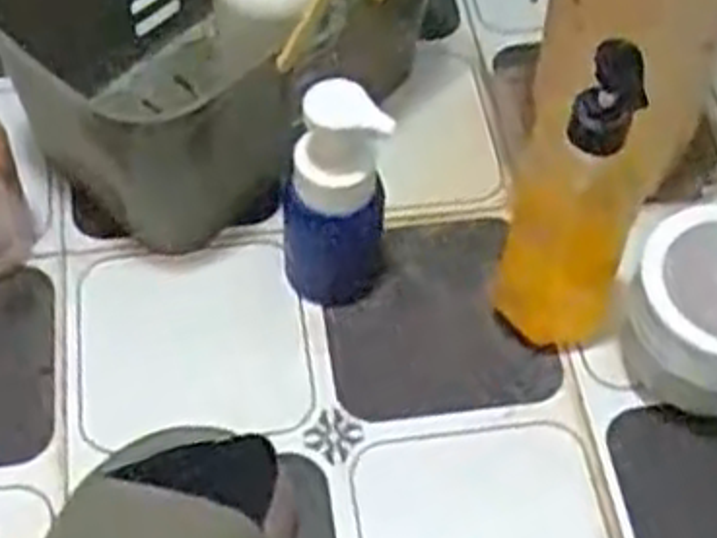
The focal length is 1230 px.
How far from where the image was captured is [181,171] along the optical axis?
31.16 inches

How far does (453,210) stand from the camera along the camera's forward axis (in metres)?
0.804

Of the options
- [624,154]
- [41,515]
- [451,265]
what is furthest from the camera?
[451,265]

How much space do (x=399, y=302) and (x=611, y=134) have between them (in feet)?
0.655

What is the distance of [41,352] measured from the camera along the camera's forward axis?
745 mm

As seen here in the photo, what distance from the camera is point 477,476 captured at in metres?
0.710

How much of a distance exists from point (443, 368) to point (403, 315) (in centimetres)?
4.0

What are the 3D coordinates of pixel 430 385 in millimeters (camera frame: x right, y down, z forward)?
(43, 70, 746)

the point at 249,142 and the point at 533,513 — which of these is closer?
the point at 533,513

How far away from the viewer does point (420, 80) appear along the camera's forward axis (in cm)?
87.3

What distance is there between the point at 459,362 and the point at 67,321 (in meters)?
0.238

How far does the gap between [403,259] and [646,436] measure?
180 millimetres

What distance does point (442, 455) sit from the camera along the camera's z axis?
70.9 centimetres

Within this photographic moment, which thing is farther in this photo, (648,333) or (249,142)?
(249,142)

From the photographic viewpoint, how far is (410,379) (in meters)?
0.748

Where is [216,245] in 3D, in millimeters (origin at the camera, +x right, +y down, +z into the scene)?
(-90, -15, 775)

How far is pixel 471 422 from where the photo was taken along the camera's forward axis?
717mm

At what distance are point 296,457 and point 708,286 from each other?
0.809ft

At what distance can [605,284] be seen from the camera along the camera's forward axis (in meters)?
0.695

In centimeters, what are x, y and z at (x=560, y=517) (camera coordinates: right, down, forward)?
(11.4, 14.1, 70.7)

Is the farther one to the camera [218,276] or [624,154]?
[218,276]

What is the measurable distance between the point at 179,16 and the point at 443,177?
0.216 metres

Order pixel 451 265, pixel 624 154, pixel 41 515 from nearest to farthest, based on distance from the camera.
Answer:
pixel 624 154 → pixel 41 515 → pixel 451 265
